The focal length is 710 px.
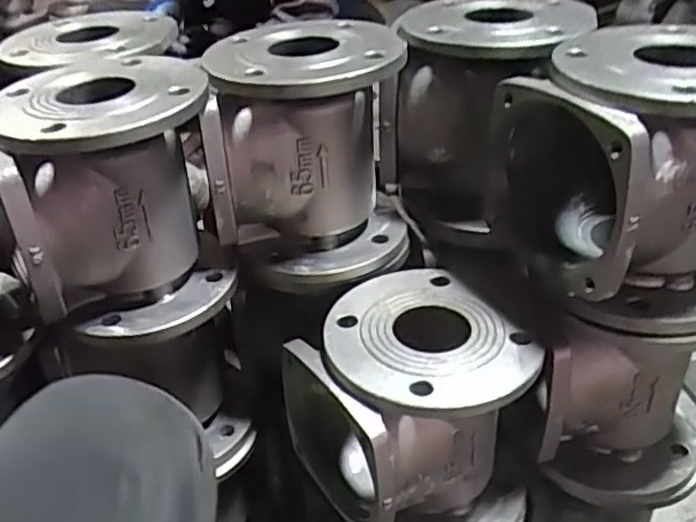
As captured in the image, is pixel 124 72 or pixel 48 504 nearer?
pixel 48 504

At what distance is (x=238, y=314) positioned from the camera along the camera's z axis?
0.77 meters

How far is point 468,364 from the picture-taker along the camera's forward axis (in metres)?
0.55

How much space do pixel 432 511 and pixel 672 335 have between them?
25.0cm

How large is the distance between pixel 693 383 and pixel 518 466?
0.55m

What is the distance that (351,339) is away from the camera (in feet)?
1.92

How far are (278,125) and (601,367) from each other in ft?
1.14

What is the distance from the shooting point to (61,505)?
357 millimetres

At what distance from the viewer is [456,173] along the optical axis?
709 mm

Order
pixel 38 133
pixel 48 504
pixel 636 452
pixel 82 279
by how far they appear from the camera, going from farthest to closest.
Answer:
1. pixel 636 452
2. pixel 82 279
3. pixel 38 133
4. pixel 48 504

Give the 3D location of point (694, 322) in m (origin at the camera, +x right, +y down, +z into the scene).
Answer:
(0.271, 0.048, 0.579)

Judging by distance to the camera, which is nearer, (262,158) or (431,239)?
(262,158)

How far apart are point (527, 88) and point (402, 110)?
180 mm

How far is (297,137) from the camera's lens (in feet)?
1.95

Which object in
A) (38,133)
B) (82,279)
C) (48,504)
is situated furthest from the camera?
(82,279)

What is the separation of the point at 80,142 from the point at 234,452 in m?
0.40

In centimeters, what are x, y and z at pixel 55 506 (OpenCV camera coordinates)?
(-15.1, 12.7, 35.6)

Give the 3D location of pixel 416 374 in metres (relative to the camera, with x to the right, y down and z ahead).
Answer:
(0.051, 0.085, 0.542)

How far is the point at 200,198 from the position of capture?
2.744 feet

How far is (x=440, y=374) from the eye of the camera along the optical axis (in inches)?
21.42

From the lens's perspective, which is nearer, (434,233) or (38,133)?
(38,133)

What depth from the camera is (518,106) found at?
1.924ft
